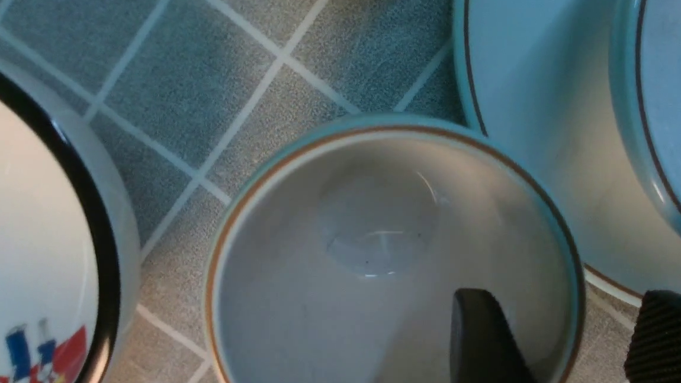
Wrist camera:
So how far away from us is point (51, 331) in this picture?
It's roughly 16.1 cm from the lens.
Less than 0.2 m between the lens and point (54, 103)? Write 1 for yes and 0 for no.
1
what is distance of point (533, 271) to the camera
Its depth is about 10.5 cm.
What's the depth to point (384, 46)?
15.9 cm from the camera.
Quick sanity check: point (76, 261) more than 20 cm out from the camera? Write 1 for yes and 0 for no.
0
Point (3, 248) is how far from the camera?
Roughly 16.1 cm from the viewpoint.
